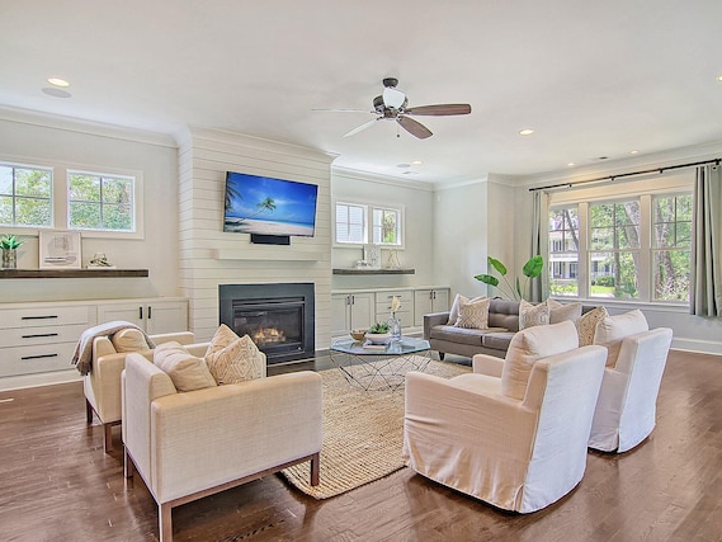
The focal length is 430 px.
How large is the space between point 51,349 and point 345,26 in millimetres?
4470

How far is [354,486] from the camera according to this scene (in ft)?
8.38

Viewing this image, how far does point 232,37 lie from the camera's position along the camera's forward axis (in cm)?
326

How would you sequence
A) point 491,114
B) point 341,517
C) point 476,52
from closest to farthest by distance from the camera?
point 341,517
point 476,52
point 491,114

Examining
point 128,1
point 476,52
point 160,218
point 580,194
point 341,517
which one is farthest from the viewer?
point 580,194

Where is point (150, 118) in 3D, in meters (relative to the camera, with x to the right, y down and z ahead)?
(-2.44, -1.77, 5.14)

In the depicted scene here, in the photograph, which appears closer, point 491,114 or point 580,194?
point 491,114

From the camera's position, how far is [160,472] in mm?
2018

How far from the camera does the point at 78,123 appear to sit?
206 inches

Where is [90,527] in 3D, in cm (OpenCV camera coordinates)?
(-135, 129, 224)

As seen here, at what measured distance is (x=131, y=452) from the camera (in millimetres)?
2542

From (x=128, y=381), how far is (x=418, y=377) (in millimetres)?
1695

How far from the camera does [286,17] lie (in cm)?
297

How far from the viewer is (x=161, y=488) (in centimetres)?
202

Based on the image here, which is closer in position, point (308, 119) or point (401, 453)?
point (401, 453)

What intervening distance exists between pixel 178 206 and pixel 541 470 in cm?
535

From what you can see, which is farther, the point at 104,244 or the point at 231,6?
the point at 104,244

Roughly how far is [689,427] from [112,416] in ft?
14.5

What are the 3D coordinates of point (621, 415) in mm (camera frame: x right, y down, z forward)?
(1792, 995, 2903)

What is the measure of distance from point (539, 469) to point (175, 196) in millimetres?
5417

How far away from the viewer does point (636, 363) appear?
2.92m

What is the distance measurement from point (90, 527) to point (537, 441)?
2.29m

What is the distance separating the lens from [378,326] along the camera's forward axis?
15.7 ft
